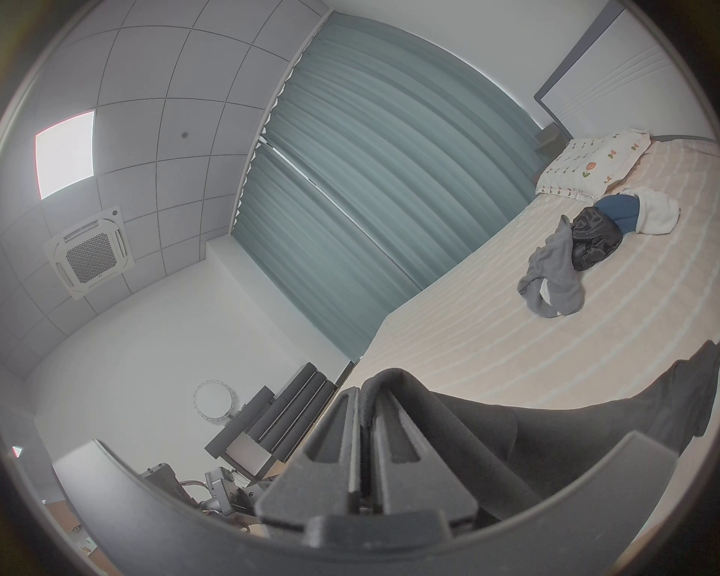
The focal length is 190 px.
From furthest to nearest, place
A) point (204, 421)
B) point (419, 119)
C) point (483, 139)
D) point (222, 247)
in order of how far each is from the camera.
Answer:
point (222, 247) > point (204, 421) > point (419, 119) > point (483, 139)

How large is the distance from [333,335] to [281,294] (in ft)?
3.228

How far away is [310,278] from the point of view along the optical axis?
2.398 metres

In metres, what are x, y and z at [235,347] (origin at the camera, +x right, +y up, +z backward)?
(-1.673, -0.795, -2.283)

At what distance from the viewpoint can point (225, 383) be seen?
1.976m

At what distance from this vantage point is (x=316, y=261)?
2.235 meters

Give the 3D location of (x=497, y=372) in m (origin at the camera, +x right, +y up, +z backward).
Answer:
(0.332, -0.203, -0.386)

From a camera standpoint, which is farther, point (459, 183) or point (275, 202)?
point (275, 202)

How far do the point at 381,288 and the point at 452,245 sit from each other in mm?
829

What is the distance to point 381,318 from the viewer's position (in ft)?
7.197

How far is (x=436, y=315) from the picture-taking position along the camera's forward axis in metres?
0.933

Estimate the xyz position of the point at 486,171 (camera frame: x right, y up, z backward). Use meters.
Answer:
(0.948, 0.875, -1.151)

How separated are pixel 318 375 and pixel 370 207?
214.7cm

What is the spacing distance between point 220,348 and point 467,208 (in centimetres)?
314.6

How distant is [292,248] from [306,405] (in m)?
1.946

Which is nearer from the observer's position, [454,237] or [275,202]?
[454,237]

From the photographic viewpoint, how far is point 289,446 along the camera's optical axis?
66.40 inches

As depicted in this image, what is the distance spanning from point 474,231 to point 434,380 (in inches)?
51.80

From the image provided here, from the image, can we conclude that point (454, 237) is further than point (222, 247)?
No

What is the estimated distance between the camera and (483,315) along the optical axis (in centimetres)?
60.9

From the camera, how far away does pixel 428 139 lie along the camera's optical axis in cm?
121.9

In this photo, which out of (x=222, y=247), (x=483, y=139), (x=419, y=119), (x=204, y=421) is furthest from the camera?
(x=222, y=247)

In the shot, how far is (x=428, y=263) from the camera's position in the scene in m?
1.687
